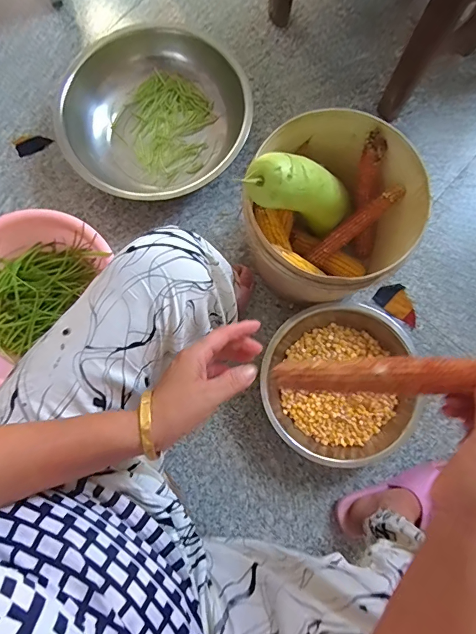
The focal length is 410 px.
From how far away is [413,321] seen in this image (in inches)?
31.90

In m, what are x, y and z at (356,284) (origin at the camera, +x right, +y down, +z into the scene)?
(0.165, -0.046, 0.575)

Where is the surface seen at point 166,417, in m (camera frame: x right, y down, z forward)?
(-0.059, 0.083, 0.339)

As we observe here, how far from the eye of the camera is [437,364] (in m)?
0.323

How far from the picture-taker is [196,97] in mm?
908

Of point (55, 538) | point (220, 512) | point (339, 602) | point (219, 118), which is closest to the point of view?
point (55, 538)

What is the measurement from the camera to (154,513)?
1.332 feet

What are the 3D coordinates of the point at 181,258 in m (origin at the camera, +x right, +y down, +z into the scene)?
(-0.051, -0.053, 0.376)

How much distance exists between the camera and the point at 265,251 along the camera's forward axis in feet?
1.945

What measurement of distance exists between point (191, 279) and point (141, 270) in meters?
0.046

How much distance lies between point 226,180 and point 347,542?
739mm

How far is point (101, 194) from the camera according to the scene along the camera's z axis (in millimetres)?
876

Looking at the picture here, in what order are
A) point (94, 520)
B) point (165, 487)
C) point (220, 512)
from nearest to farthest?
point (94, 520) → point (165, 487) → point (220, 512)

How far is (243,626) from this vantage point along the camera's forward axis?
1.216ft

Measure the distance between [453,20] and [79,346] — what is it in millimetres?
751

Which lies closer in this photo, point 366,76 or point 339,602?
point 339,602

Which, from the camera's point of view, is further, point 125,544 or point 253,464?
point 253,464

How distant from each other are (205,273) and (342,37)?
2.738 ft

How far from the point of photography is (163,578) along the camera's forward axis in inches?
13.68

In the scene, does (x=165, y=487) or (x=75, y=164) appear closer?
(x=165, y=487)

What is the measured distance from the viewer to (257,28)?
94.2 centimetres

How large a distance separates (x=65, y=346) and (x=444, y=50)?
1.000 m

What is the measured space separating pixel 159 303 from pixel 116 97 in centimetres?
73.6
